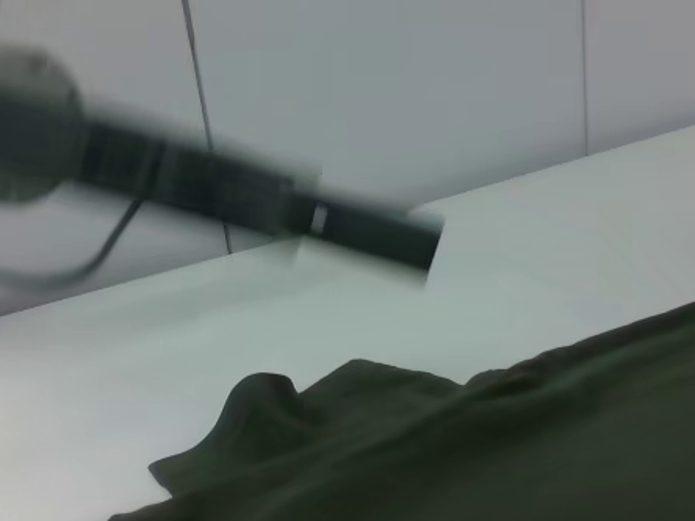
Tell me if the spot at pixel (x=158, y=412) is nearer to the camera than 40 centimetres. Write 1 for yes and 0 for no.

0

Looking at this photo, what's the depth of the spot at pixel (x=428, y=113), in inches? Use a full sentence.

Seen from the camera, the spot at pixel (x=428, y=113) lies at a depth of 34.8 inches.

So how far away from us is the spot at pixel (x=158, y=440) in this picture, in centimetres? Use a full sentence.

The camera sees the spot at pixel (x=158, y=440) at a depth of 52.8 centimetres.

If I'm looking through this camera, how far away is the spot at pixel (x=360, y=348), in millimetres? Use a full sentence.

Along the camera's viewing axis, the spot at pixel (x=360, y=348) is 608 millimetres out.

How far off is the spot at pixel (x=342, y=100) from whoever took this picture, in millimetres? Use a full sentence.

Seen from the camera, the spot at pixel (x=342, y=100) lies at a depth of 844 millimetres.

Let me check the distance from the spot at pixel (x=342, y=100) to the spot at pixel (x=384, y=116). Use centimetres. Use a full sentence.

The direct distance between the spot at pixel (x=342, y=100) and the spot at pixel (x=384, y=116) works out to 4.6 centimetres.

